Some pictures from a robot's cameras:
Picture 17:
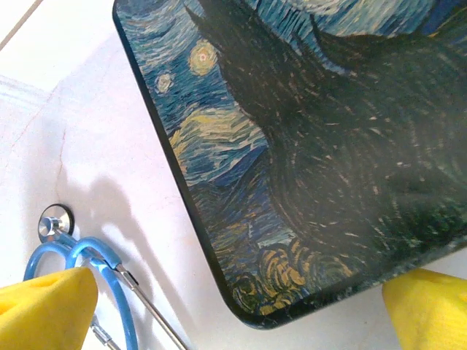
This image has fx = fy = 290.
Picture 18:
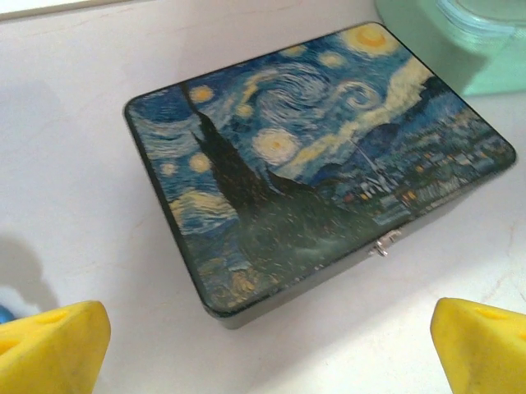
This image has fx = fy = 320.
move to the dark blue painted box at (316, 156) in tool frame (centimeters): right: 3.4, then up: 0.0, then forward: 14.5
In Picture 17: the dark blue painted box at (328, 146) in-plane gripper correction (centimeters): right: 2.7, then up: 4.2
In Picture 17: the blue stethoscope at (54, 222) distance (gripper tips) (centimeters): 26.3
